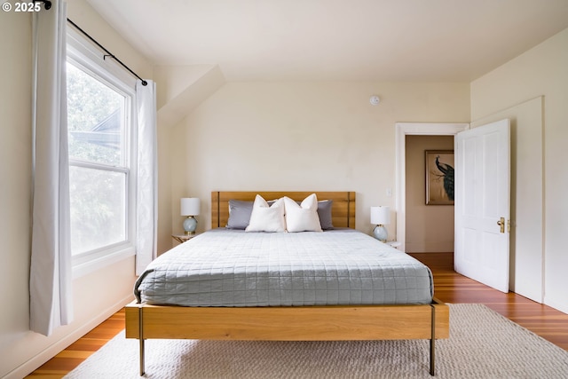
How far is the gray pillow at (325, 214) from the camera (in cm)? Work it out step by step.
Opposite edges: (324, 200), (325, 230)
Actual span ≈ 37.0 cm
Span in pixels = √((325 − 324)² + (230 − 200)²) = 30 px
Focal length ≈ 270 px
Distance from the camera = focal length × actual span ÷ span in pixels = 270 × 37.0 ÷ 30 = 333.0 cm
